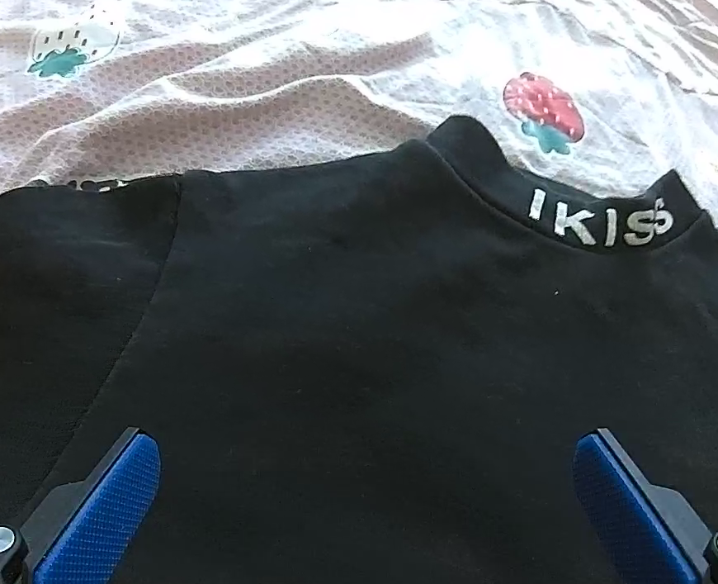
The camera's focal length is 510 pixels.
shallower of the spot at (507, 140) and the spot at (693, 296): spot at (693, 296)
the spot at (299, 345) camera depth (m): 0.165
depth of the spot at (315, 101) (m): 0.231
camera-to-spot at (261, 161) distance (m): 0.214
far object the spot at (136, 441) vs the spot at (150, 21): spot at (150, 21)
